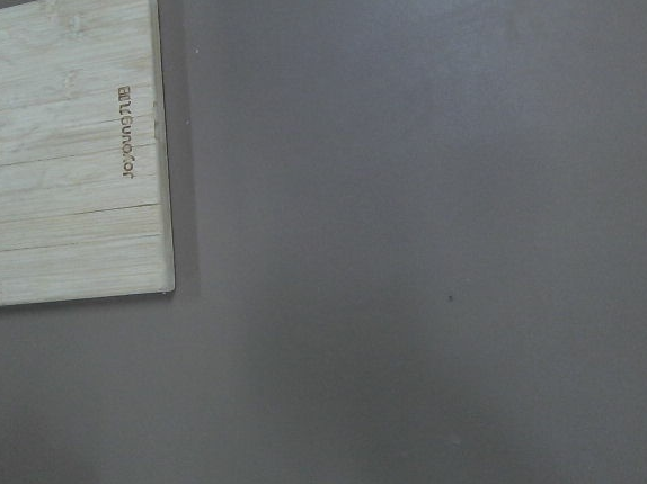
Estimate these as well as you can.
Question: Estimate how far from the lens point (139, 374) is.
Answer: About 396mm.

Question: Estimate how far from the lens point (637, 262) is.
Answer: About 331mm.

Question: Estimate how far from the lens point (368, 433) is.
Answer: About 361mm.

